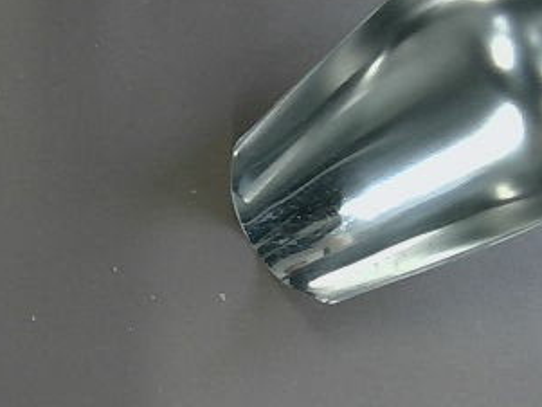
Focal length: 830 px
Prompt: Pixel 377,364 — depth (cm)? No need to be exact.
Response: 32 cm.

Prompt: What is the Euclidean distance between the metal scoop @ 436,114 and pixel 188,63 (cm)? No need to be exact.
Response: 10 cm.

